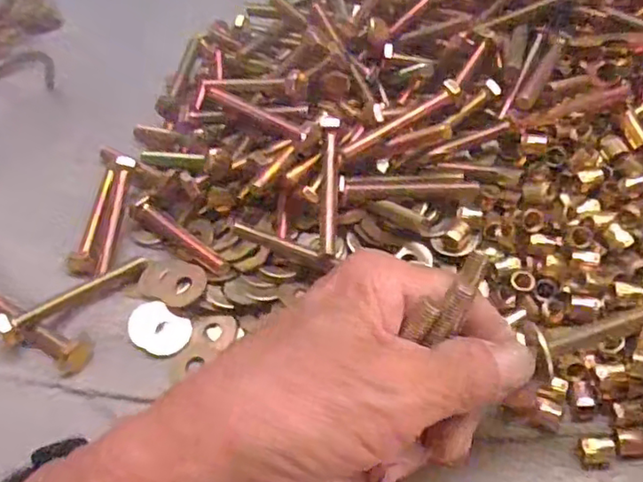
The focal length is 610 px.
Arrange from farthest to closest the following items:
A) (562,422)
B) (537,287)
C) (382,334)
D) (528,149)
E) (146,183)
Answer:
(146,183) > (528,149) > (537,287) > (562,422) > (382,334)

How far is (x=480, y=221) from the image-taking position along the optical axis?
0.270 metres

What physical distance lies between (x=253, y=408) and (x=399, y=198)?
0.473 ft

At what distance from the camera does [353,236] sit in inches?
10.91

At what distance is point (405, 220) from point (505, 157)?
2.39 inches

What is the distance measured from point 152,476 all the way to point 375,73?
23.0 cm

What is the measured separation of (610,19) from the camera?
0.952 feet

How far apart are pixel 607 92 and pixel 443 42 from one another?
0.092 metres

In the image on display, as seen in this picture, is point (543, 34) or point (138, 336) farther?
point (543, 34)

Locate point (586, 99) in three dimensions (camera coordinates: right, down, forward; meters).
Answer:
(0.120, -0.064, 0.270)

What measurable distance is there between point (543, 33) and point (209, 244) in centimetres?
19.6

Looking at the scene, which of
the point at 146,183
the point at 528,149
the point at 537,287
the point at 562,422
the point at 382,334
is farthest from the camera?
the point at 146,183

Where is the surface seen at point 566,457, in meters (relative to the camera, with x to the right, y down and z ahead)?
(0.090, 0.080, 0.221)

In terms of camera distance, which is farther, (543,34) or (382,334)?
(543,34)

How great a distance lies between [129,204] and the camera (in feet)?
0.989

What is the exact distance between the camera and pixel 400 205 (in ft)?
0.911

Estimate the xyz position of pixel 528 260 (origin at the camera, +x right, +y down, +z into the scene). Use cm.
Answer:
(8.9, 0.9, 25.8)

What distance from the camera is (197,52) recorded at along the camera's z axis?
369 millimetres

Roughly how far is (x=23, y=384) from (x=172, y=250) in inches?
3.71

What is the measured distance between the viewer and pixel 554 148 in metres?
0.267

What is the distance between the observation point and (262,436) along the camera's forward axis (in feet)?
0.523

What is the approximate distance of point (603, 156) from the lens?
259 millimetres
